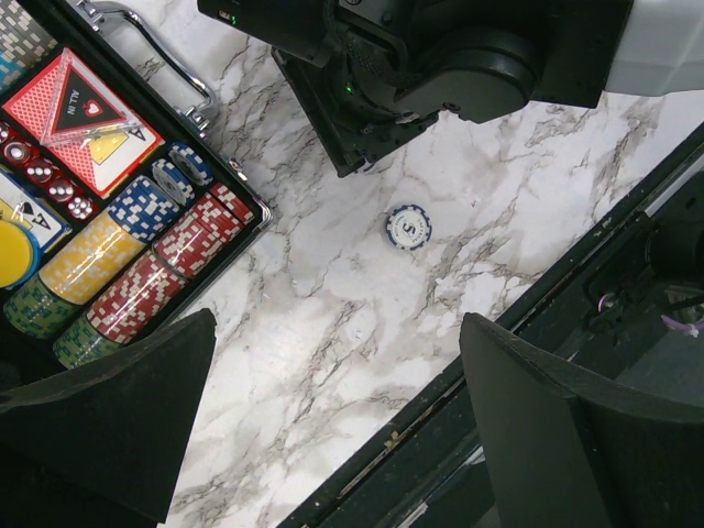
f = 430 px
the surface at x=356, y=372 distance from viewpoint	0.415 meters.
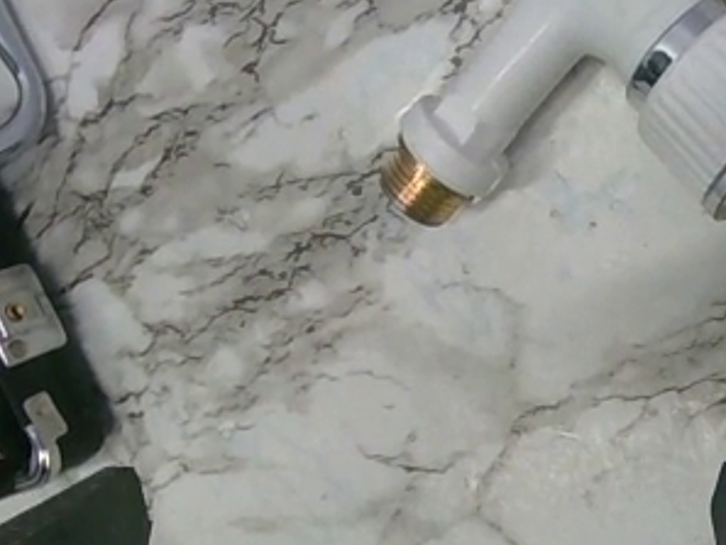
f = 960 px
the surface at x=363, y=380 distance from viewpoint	0.277 meters.
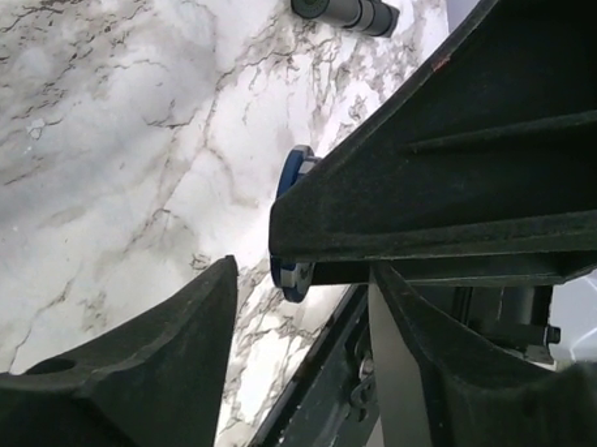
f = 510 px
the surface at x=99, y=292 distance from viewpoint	0.209 meters.
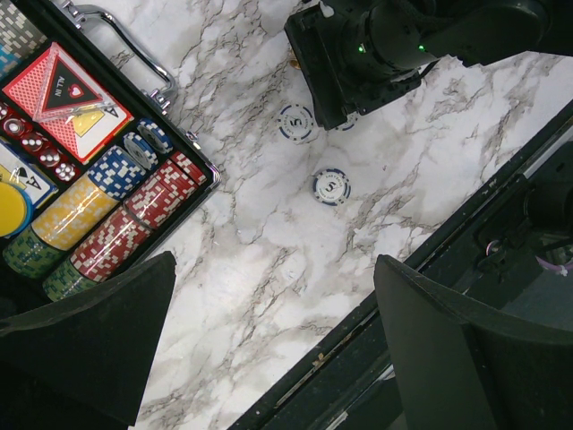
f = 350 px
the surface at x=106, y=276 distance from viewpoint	0.336 meters.
